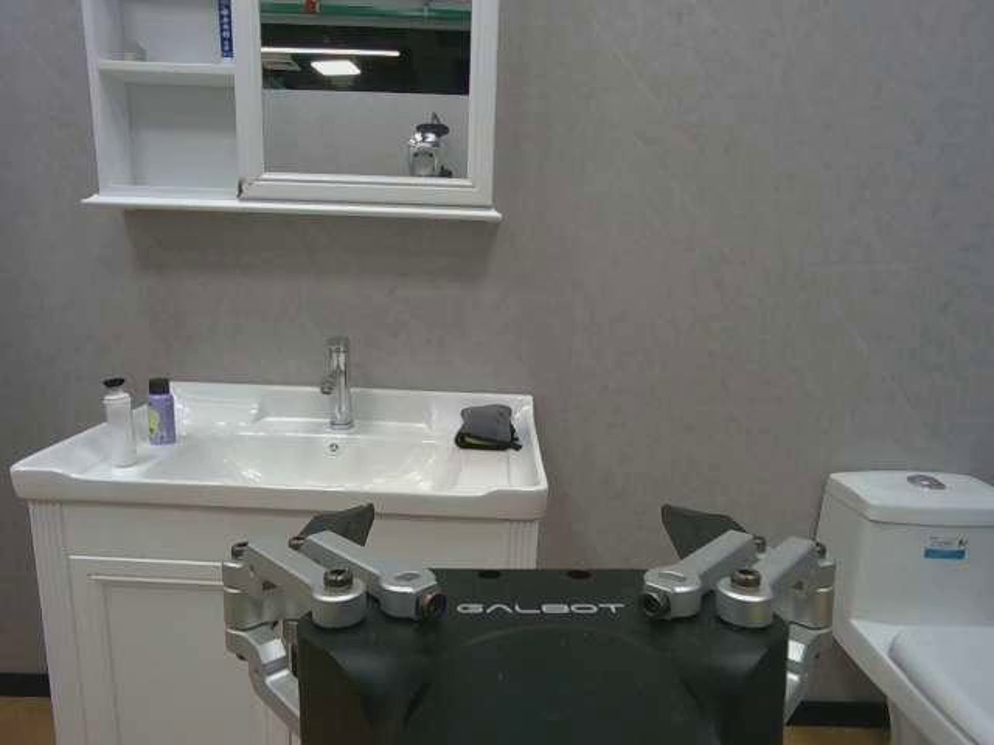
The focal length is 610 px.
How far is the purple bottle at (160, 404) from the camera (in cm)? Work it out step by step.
Physical span ≈ 12.5 cm
Edge pixels: (159, 377), (163, 444)
Apparent span = sqrt((163 - 159)^2 + (444 - 377)^2) = 67 px
Depth = focal length * physical span / apparent span = 610 * 12.5 / 67 = 113.8 cm
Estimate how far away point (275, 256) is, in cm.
127.3
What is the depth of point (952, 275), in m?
1.25
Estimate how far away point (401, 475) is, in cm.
120.8
